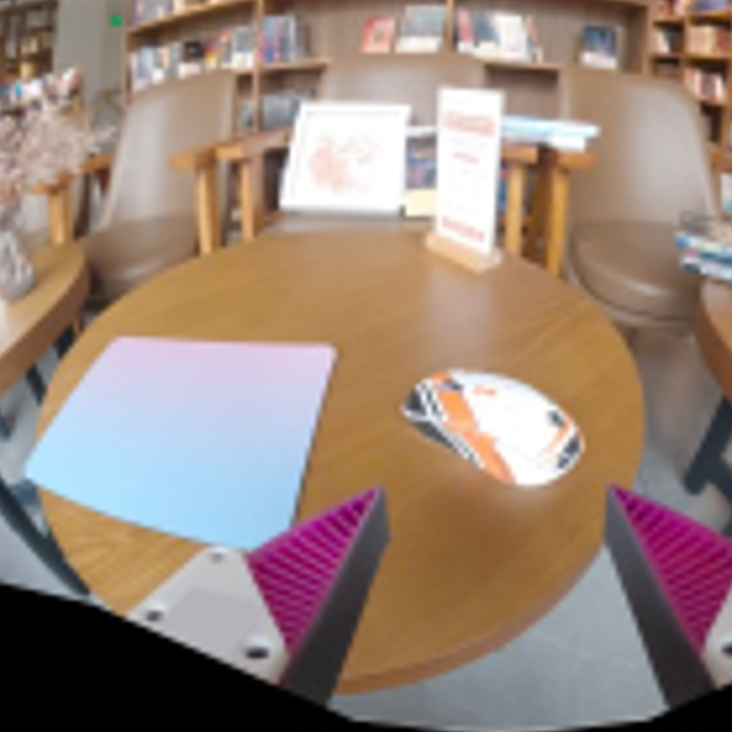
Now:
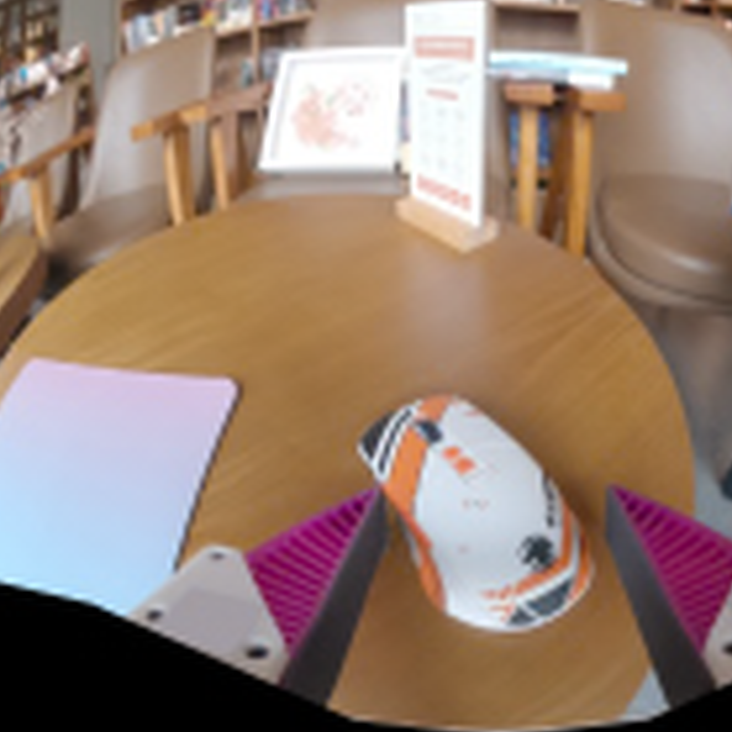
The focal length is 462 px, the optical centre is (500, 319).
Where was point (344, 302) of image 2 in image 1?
[399, 302]
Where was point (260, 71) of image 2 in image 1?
[260, 113]
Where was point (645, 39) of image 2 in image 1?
[614, 102]
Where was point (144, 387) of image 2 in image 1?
[250, 352]
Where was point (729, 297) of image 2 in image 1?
[678, 314]
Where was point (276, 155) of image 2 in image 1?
[294, 194]
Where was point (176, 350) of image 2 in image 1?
[271, 330]
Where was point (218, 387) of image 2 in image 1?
[320, 352]
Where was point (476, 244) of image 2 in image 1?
[488, 267]
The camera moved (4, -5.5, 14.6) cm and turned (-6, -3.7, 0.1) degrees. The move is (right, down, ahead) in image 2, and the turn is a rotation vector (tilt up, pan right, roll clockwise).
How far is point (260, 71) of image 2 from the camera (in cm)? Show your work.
Match in image 1: (260, 113)
Lens distortion: too large to triangulate
Estimated depth ≈ 155.2 cm
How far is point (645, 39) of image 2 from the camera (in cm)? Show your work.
Match in image 1: (614, 102)
Lens distortion: too large to triangulate
Estimated depth ≈ 85.2 cm
